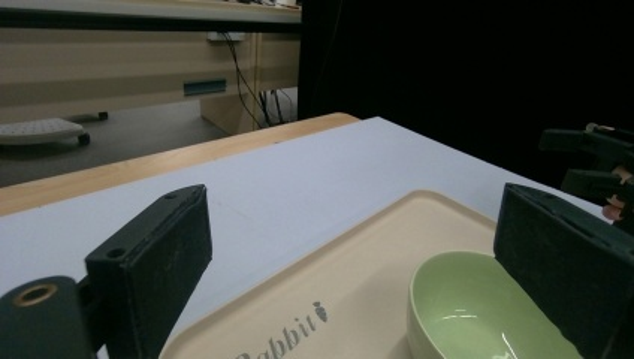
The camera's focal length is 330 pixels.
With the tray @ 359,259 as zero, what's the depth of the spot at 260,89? I'd say 128.5 cm.
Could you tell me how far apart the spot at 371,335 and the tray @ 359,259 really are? My estimate is 8.3 cm.
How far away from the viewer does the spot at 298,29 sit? Approximately 130.6 cm.
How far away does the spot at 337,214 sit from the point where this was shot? That's 38.8 cm.
